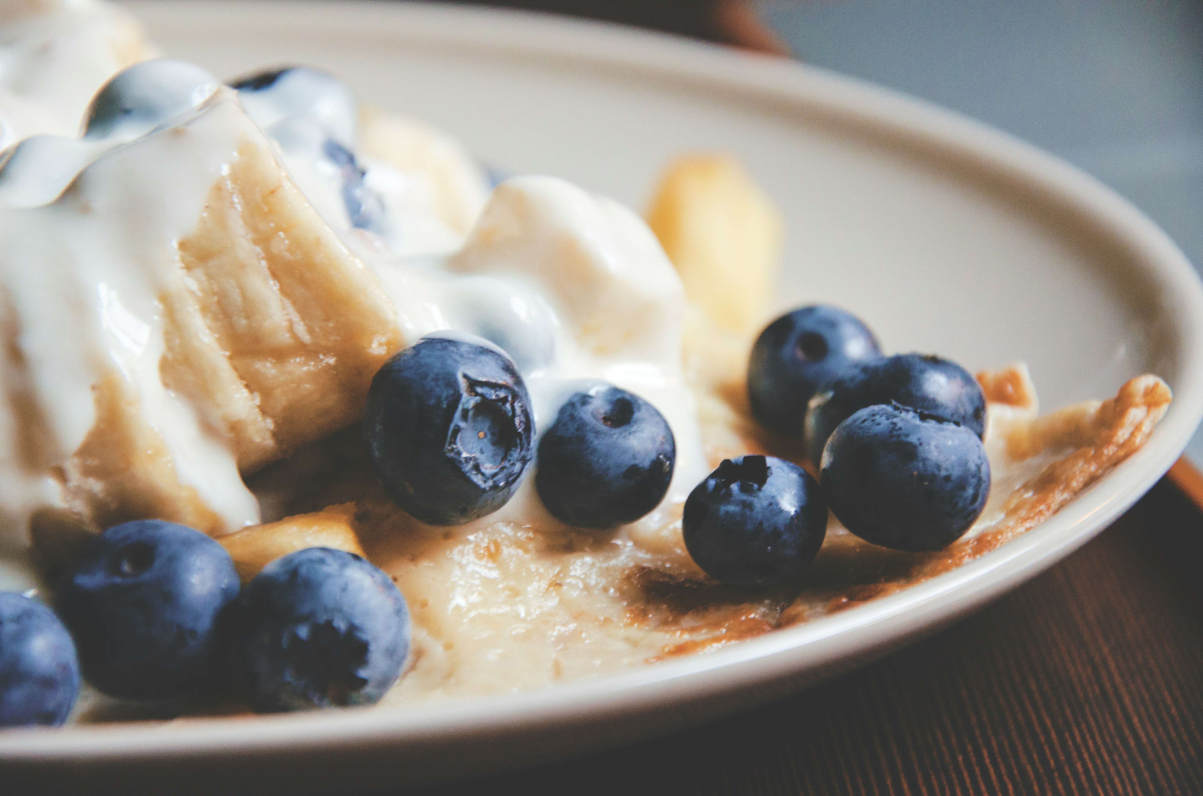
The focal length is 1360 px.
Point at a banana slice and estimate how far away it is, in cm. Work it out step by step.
Location: (718, 237)
Endpoints: (688, 155), (754, 328)
Apparent size = sqrt((754 - 688)^2 + (328 - 155)^2) = 185 px
Actual size: about 2.2 cm
Distance = focal length * actual size / apparent size = 1360 * 2.2 / 185 = 16.2 cm
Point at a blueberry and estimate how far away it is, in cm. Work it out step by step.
Location: (448, 429)
Endpoints: (445, 333), (452, 523)
Apparent size = sqrt((452 - 445)^2 + (523 - 333)^2) = 190 px
Actual size: about 1.4 cm
Distance = focal length * actual size / apparent size = 1360 * 1.4 / 190 = 10.0 cm
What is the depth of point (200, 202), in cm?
10.0
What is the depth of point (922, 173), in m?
0.17
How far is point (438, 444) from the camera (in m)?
0.10
